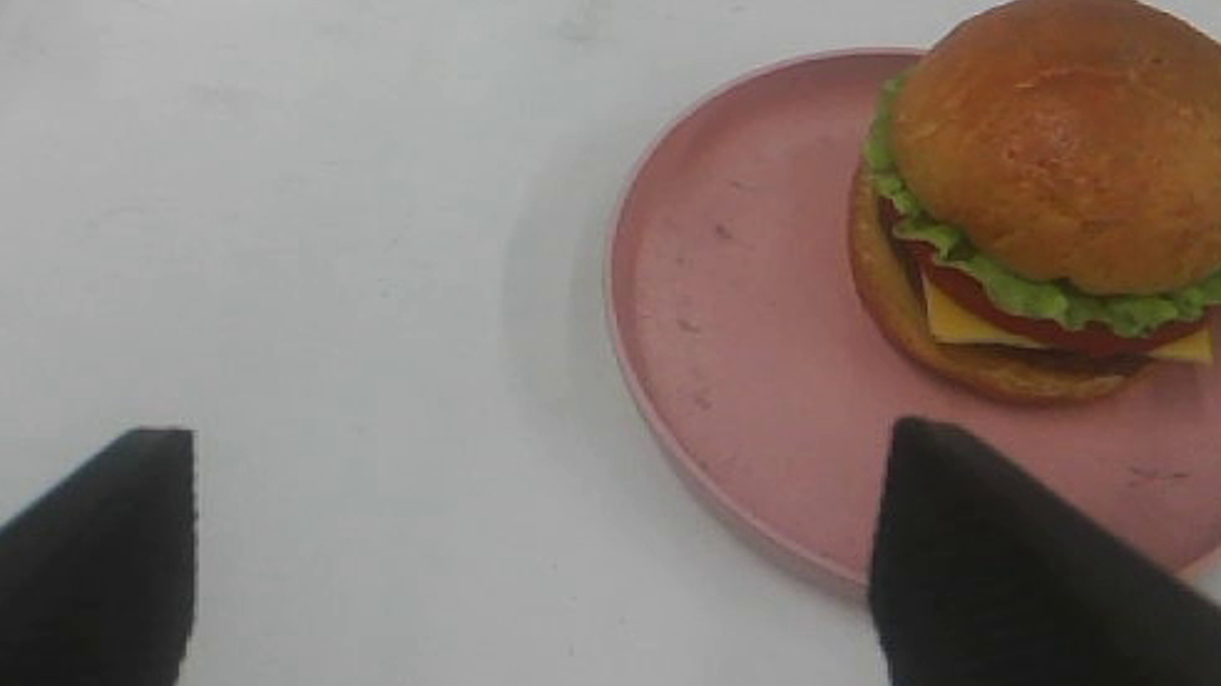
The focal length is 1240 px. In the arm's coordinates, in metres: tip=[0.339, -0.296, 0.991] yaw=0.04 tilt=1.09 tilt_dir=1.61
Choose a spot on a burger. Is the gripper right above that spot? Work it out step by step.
Burger: pixel (1073, 192)
Where the gripper would land: below the picture
Offset right in the picture ≈ 0.149 m
Offset up in the picture ≈ 0.166 m
Picture right, in the arm's axes = (cos(yaw), sin(yaw)) = (cos(0.04), sin(0.04)) = (0.999, 0.040)
Picture up, in the arm's axes = (-sin(yaw), cos(yaw)) = (-0.040, 0.999)
Move = offset right × picture right + offset up × picture up = 0.149 × (0.999, 0.040) + 0.166 × (-0.040, 0.999) = (0.142, 0.172) m
Goal = tip + move = (0.339, -0.296) + (0.142, 0.172) = (0.481, -0.124) m
Length of the move = √(0.142² + 0.172²) = 0.223 m
Lined up (within 0.02 m)? 0.223 ≥ 0.02, so no
